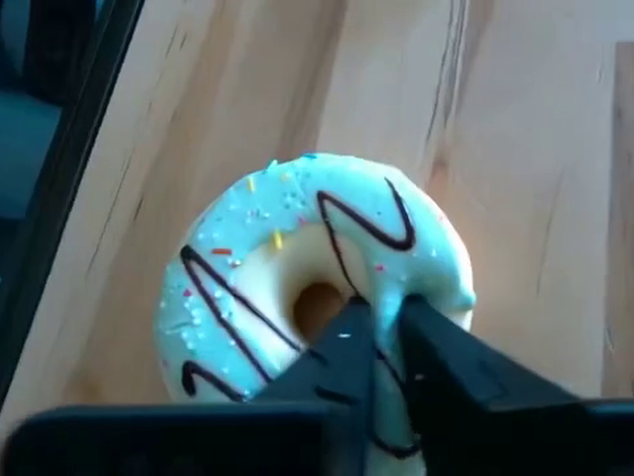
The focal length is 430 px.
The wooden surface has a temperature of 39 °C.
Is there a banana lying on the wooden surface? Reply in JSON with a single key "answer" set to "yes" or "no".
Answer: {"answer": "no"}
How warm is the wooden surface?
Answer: The wooden surface is at 39 °C.
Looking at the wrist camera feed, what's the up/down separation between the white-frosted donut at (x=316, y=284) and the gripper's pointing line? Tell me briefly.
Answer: Estimate: 0.008 m up.
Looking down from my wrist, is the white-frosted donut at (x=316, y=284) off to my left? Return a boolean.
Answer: true
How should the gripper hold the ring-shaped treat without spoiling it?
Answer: Grip it gently and lightly so the soft dough isn't squashed and the icing isn't smeared.
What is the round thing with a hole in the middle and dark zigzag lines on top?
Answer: A frosted donut
